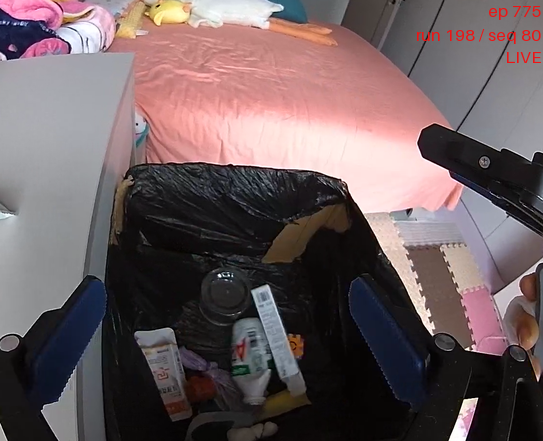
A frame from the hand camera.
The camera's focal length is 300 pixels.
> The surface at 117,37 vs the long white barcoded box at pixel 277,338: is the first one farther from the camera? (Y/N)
Y
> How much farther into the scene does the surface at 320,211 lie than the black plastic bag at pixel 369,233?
about 8.1 centimeters
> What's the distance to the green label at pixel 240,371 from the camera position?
about 39.9 centimeters
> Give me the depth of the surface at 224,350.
about 43.6 centimeters
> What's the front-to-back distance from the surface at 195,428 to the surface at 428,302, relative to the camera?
about 88.3 centimeters
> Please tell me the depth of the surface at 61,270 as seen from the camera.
about 16.7 centimeters
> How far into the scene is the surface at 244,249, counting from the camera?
about 51.9 centimeters
